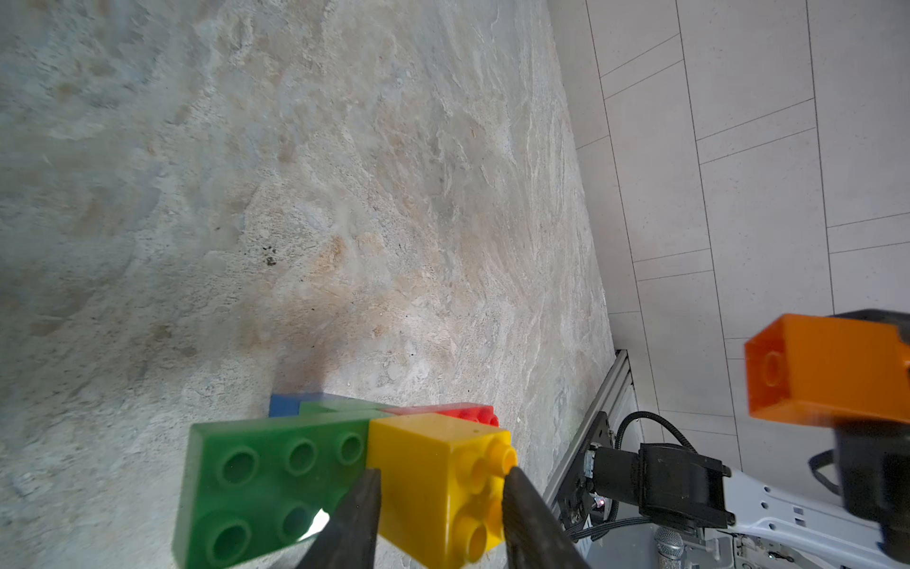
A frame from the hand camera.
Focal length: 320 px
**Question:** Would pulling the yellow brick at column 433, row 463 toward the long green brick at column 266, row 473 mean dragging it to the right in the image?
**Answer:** No

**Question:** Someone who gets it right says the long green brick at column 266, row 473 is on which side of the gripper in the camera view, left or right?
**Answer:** Left

